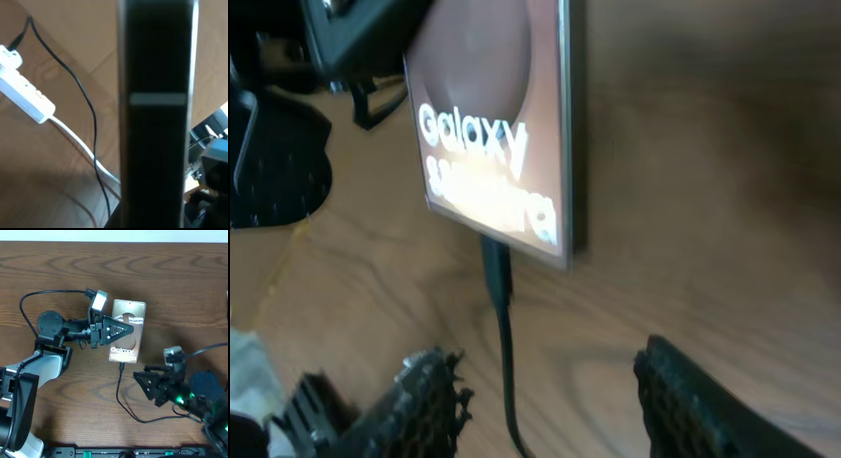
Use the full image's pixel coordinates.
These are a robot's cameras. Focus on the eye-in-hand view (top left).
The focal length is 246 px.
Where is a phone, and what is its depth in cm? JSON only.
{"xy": [158, 120], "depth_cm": 4.9}
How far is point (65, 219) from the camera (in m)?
0.369
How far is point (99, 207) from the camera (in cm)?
45.2
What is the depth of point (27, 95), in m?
0.453
